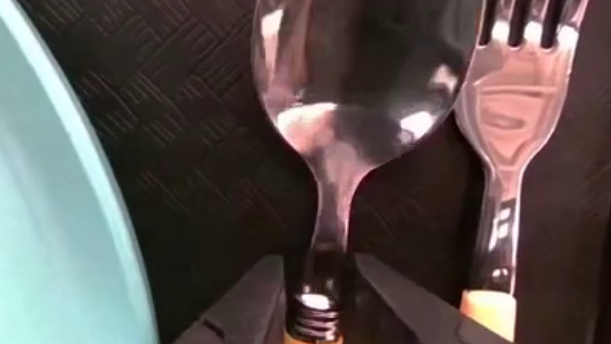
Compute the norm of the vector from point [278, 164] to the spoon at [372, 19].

The actual distance between point [278, 164] and the spoon at [372, 19] is close to 0.037 m.

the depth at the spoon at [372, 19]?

The camera sees the spoon at [372, 19] at a depth of 0.097 m.

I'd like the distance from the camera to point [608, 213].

Point [608, 213] sits 0.111 m from the camera.

